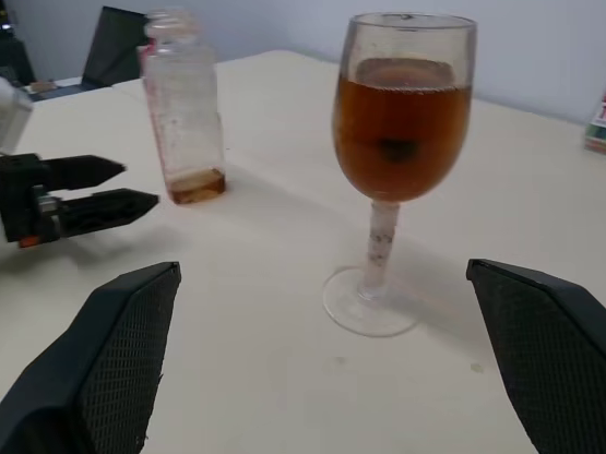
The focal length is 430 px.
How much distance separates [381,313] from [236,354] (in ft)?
0.311

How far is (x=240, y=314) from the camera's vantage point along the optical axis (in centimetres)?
26.8

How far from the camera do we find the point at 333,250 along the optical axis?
1.075ft

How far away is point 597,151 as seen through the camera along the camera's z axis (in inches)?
19.96

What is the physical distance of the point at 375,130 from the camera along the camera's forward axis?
19.9 centimetres

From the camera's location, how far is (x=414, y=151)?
199 mm

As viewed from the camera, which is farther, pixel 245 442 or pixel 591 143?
pixel 591 143

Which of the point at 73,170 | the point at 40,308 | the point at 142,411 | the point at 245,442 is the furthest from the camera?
the point at 73,170

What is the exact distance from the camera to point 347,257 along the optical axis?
32.1 cm

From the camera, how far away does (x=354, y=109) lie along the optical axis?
203 millimetres

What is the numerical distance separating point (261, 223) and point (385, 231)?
13.2cm

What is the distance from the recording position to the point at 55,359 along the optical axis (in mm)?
59

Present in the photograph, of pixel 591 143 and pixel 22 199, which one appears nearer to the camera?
pixel 22 199

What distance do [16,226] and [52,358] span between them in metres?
0.262

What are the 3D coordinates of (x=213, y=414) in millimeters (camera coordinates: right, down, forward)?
(-44, 93, 207)

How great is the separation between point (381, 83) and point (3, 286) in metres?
0.276

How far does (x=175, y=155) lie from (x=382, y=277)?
7.63 inches

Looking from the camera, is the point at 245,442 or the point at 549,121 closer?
the point at 245,442

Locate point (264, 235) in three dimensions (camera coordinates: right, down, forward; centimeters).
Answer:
(-3.1, 0.7, 34.3)

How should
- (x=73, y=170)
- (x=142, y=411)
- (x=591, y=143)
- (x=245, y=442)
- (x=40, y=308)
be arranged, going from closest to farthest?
(x=142, y=411) < (x=245, y=442) < (x=40, y=308) < (x=73, y=170) < (x=591, y=143)

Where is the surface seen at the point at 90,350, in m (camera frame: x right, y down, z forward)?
(-0.031, 0.018, 0.061)

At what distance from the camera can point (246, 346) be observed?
24.6cm

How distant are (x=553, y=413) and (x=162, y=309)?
74mm
